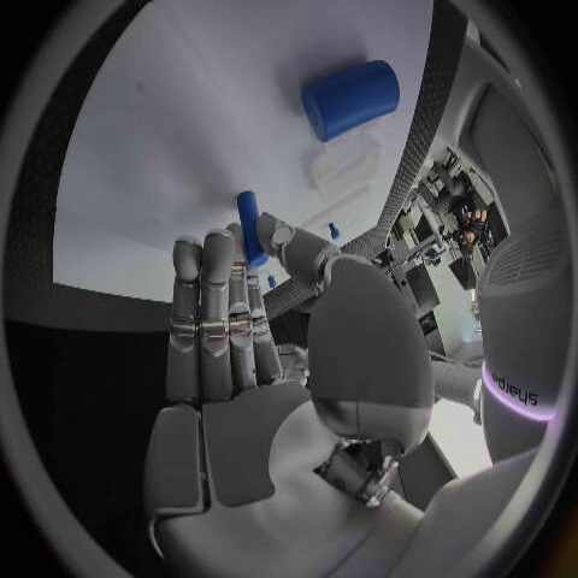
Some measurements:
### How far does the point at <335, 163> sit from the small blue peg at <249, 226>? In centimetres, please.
Between the small blue peg at <249, 226> and the point at <335, 163>, the distance is 10.7 cm.

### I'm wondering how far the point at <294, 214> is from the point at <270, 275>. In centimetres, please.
As the crow flies, the point at <270, 275> to the point at <294, 214> is 14.1 cm.

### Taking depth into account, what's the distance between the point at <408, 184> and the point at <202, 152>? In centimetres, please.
Between the point at <408, 184> and the point at <202, 152>, the distance is 34.7 cm.

